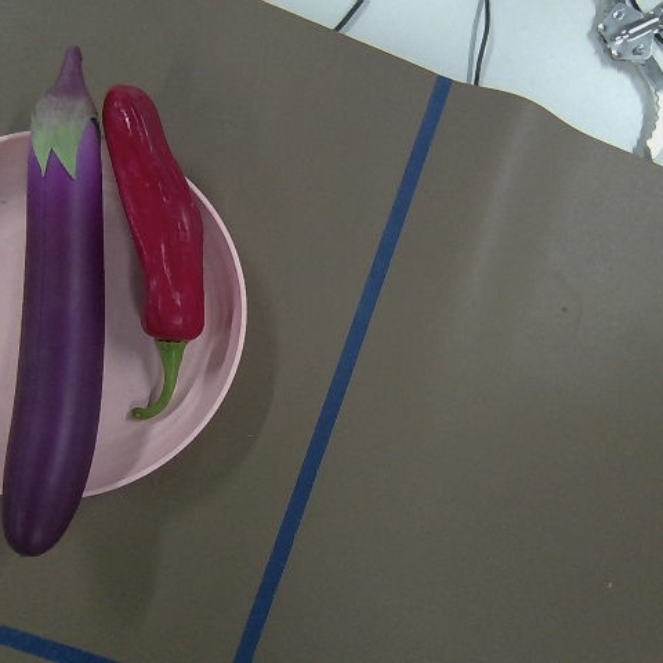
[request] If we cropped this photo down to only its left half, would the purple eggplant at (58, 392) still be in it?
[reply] yes
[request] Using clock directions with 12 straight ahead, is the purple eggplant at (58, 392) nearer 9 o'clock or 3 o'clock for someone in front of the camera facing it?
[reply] 3 o'clock
